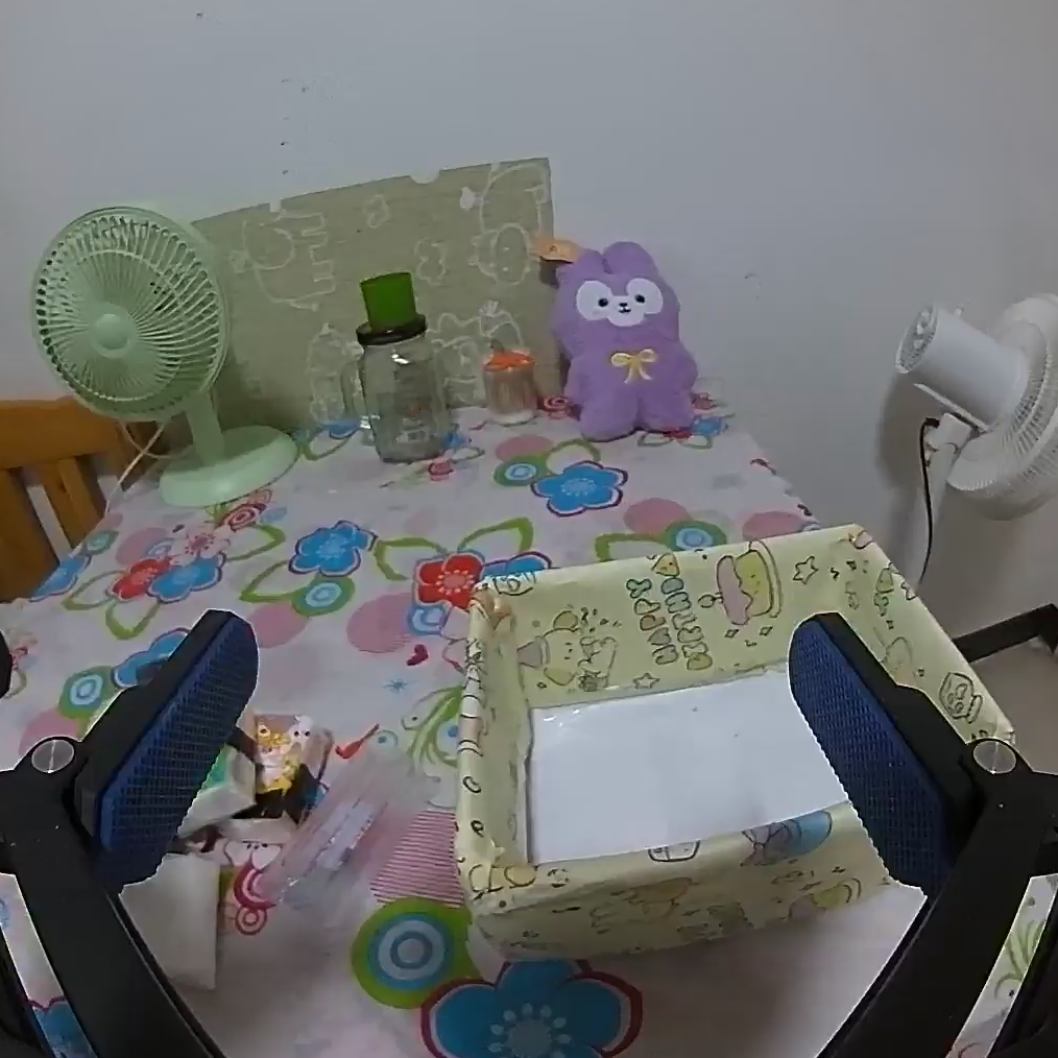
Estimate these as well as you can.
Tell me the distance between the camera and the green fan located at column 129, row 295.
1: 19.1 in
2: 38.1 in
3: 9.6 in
1
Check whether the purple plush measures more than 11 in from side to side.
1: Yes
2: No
2
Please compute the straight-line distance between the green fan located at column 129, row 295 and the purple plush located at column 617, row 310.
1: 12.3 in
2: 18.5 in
2
